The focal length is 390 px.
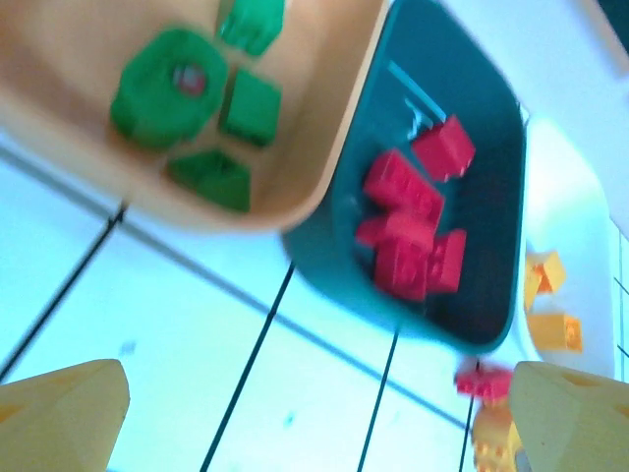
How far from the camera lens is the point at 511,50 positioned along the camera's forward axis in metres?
0.444

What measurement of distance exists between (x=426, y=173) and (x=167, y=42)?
0.755ft

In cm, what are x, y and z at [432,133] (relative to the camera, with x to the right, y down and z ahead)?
(10.0, -8.8, 32.4)

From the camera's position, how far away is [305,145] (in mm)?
226

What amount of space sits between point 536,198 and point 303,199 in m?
0.371

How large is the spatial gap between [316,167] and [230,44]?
0.113 metres

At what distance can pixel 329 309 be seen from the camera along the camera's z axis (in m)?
0.256

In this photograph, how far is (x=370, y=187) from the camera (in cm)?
28.3

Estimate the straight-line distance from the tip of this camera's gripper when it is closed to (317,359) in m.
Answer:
0.155

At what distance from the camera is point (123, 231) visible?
19.3 cm

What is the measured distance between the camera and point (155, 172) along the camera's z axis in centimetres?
20.4

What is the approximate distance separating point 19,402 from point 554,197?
1.636 feet

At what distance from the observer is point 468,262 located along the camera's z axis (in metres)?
0.304

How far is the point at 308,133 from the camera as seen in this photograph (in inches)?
9.13

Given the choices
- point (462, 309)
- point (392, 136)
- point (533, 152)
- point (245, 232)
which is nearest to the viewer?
point (245, 232)

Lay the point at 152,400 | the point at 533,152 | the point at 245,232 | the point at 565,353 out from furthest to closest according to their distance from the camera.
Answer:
the point at 533,152, the point at 565,353, the point at 152,400, the point at 245,232

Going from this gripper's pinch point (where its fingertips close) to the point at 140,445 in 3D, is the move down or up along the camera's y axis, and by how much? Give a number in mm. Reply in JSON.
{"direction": "down", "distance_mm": 62}

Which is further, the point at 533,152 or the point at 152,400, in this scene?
the point at 533,152

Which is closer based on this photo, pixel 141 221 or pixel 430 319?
pixel 141 221

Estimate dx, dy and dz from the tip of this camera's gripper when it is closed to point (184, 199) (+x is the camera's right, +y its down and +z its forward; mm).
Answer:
(-50, -49, 53)

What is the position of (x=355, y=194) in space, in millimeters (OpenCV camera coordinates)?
(31, -32, 286)

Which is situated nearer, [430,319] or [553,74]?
[430,319]

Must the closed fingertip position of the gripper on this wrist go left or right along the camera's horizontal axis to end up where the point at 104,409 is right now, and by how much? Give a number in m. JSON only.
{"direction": "left", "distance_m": 0.048}

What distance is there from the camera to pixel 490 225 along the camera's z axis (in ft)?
1.008

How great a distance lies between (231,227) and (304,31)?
7.98 inches

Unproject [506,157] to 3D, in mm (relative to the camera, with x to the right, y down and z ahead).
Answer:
(165, -68, 329)

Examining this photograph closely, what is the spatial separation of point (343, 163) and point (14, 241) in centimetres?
15.4
